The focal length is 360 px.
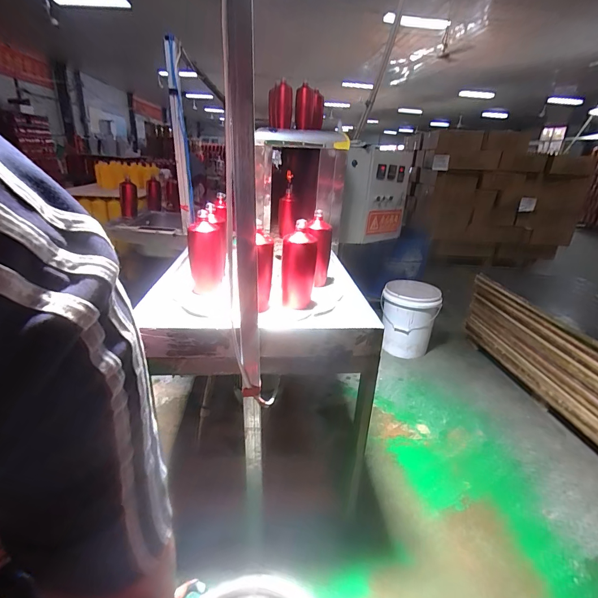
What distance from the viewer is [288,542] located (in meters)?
1.02

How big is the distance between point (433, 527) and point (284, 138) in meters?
1.47

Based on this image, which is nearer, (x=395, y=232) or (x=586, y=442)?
(x=586, y=442)

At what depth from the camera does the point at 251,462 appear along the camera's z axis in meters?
0.82

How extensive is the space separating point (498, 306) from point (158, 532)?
1.99 meters

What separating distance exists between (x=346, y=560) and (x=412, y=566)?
18.0 centimetres

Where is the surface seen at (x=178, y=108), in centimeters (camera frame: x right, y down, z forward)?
(-45.9, -72.9, 136.0)

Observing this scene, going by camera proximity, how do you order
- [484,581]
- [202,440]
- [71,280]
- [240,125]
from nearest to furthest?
[71,280] → [240,125] → [484,581] → [202,440]

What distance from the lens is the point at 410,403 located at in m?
1.61

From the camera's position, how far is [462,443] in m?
1.39

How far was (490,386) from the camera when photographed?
5.780 feet

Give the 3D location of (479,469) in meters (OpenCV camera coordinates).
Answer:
(0.648, 0.614, 1.277)

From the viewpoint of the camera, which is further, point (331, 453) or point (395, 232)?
point (395, 232)

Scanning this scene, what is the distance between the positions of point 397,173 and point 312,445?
1.43 metres

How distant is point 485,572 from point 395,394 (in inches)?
30.17

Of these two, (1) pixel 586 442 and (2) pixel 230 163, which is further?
(1) pixel 586 442

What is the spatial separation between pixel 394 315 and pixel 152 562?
174.2 centimetres

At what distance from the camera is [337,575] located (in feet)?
3.10

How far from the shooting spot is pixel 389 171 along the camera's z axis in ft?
6.06

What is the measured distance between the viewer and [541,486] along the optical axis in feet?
4.01

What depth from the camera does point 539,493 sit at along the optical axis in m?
1.20

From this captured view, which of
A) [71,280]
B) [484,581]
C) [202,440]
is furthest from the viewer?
[202,440]

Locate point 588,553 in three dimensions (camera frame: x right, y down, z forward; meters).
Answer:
(0.835, 0.732, 1.025)
